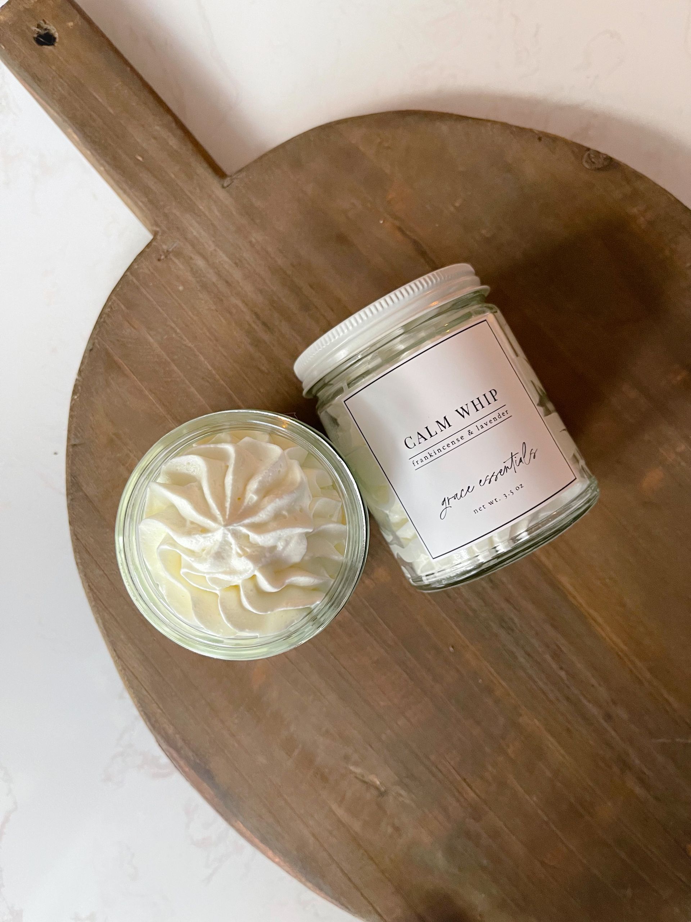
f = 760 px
the product label at (x=461, y=438) camera depth: 233mm
the white metal screw lid at (x=383, y=318) camera depth: 234mm
the spot at (x=374, y=331) camera depth: 236mm
the jar glass rim at (x=152, y=592) camera depth: 245mm
the thin black border on label at (x=531, y=400) camera depth: 245mm
the spot at (x=394, y=483) camera depth: 241mm
